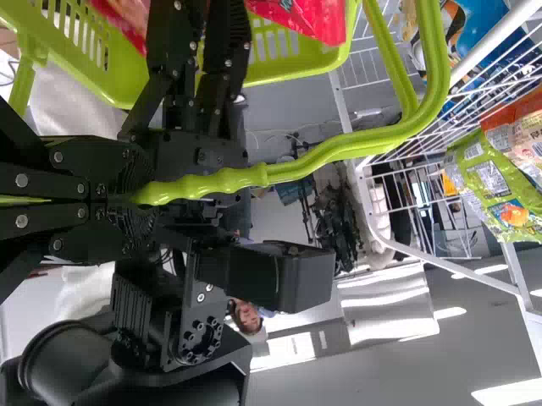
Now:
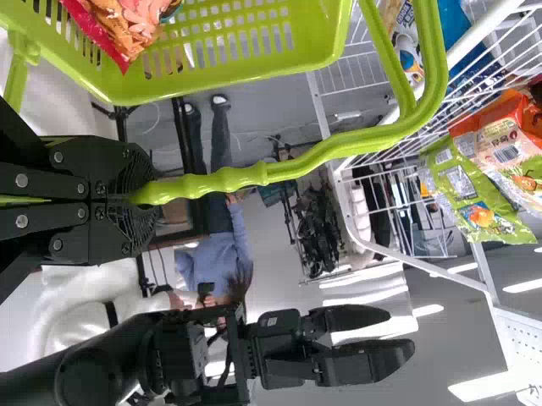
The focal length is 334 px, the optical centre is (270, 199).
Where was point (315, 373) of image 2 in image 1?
moved
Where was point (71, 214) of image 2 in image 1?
on the gripper
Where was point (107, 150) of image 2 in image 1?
on the gripper
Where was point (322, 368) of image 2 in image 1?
moved
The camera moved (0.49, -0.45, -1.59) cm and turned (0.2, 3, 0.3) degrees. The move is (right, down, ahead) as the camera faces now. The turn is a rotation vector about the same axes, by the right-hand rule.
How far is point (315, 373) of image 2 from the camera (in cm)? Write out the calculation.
Match in image 1: it moved, so can't triangulate
Depth by eye ≈ 28.6 cm
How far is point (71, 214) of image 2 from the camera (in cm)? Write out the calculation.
Match in image 1: it moves with the camera, so can't triangulate
Depth by eye ≈ 13.3 cm
